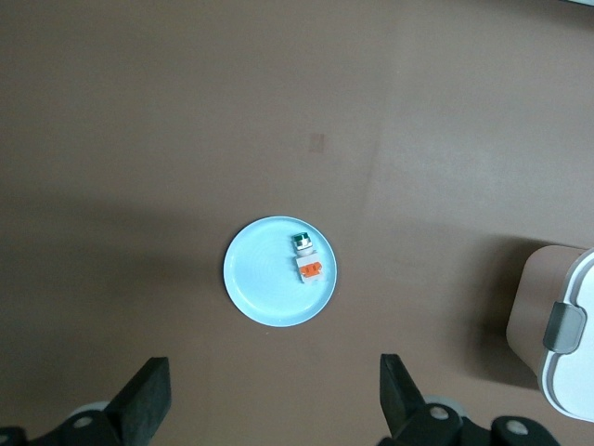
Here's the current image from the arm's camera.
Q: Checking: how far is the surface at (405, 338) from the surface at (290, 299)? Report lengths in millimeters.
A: Somewhere around 207 millimeters.
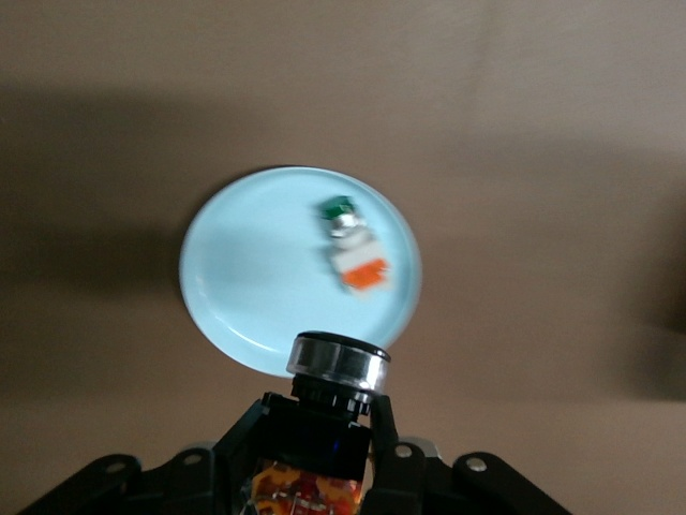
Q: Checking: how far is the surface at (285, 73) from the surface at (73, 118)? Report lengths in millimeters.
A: Somewhere around 146 millimeters.
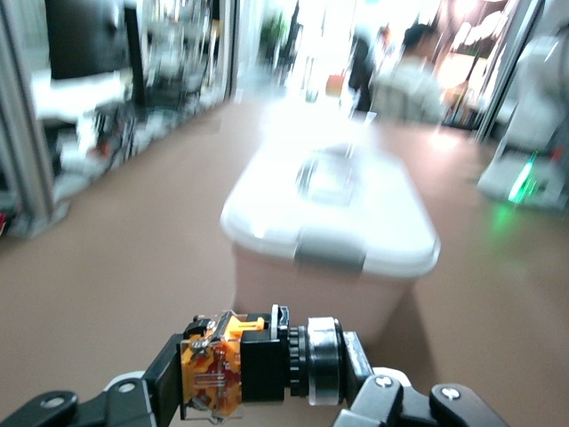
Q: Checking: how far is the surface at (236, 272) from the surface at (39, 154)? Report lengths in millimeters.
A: Somewhere around 364 millimeters.
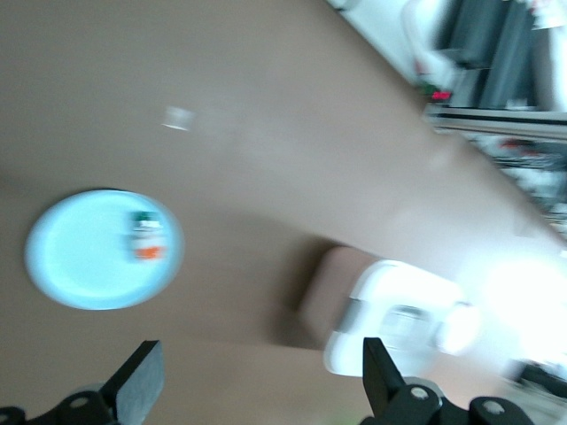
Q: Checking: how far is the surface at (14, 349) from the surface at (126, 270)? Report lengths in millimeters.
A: Somewhere around 177 millimeters.
